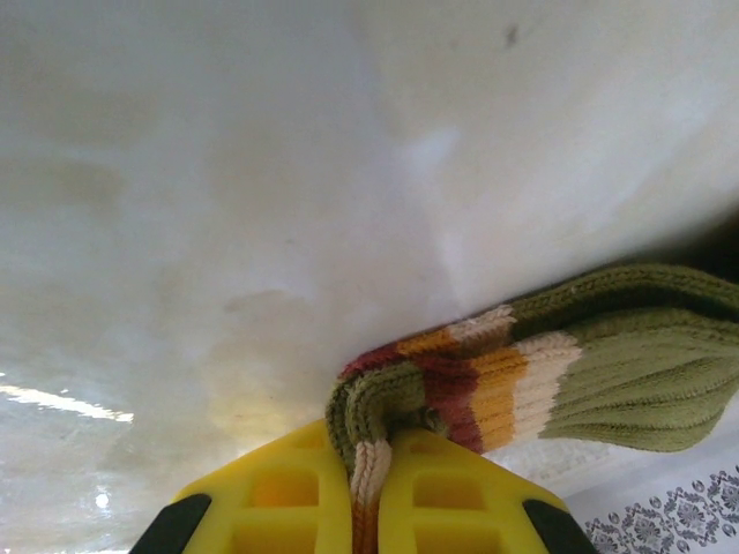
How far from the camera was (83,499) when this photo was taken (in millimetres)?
93

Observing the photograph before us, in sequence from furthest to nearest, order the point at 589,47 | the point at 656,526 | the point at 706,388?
the point at 656,526, the point at 706,388, the point at 589,47

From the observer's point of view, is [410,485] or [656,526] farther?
[656,526]

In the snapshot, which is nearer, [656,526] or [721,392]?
[721,392]

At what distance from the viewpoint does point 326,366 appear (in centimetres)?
7.7

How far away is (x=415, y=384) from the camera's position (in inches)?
3.10

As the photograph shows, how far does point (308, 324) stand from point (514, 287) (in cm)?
3.5

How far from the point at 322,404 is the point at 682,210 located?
0.071m

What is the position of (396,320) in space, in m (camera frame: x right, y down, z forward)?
(0.005, 0.006, 0.072)

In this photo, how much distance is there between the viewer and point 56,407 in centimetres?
6.2

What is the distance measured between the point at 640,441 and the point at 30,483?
14.7 cm

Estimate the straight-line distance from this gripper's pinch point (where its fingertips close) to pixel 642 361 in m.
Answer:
0.062

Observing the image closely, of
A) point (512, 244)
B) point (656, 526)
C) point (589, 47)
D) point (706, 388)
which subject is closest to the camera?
point (589, 47)

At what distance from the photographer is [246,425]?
8.7 centimetres

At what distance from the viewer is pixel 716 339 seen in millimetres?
91

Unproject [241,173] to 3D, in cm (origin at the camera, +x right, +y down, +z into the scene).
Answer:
(-1.1, -1.0, 4.1)

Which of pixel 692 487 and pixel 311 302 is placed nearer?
pixel 311 302

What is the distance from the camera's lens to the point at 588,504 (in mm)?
647

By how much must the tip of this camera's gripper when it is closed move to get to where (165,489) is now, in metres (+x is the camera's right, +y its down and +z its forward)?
(-0.046, 0.014, 0.009)

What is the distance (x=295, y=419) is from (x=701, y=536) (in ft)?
2.435

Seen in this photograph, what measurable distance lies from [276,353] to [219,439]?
3.2cm

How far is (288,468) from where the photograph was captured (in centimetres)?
7.1

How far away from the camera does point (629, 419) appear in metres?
0.122

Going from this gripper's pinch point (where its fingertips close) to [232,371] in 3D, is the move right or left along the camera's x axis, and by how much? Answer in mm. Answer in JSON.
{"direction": "left", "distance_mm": 20}

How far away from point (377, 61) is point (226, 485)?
2.34 inches

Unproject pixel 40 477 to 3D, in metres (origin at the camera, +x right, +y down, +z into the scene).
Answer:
(-0.056, 0.034, 0.079)

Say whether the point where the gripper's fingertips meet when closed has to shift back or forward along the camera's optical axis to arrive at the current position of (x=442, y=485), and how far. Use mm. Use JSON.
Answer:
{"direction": "back", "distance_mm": 23}
